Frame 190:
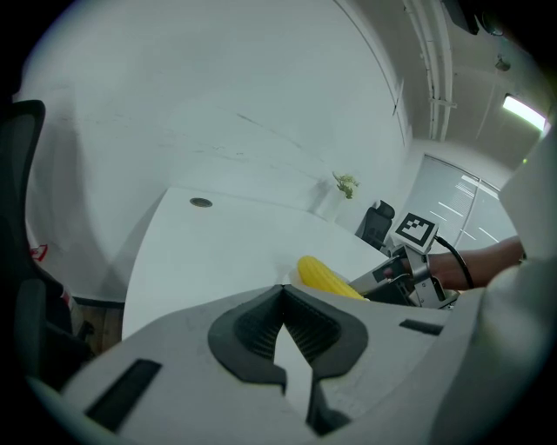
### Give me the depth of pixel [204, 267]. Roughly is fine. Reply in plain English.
About 7 inches from the camera.

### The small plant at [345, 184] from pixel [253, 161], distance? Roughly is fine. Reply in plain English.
About 21 inches, straight-line.

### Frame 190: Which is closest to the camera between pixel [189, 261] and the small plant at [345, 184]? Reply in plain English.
Going with pixel [189, 261].

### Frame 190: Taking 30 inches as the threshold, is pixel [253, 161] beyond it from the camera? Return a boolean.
false

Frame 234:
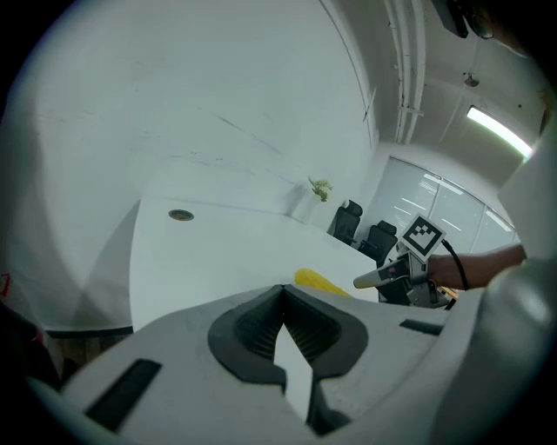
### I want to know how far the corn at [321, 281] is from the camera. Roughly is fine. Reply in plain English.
Around 9 inches.

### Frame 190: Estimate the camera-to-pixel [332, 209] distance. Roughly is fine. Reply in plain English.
Around 32 inches.

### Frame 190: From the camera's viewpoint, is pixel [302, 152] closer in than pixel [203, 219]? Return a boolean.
false

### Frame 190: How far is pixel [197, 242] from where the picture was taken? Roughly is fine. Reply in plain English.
It's about 9 inches away.

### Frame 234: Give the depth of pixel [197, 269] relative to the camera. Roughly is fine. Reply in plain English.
The depth is 7 inches.

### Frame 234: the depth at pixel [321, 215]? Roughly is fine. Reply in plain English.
Approximately 54 inches.

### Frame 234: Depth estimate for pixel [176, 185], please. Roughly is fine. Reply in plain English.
The depth is 15 inches.

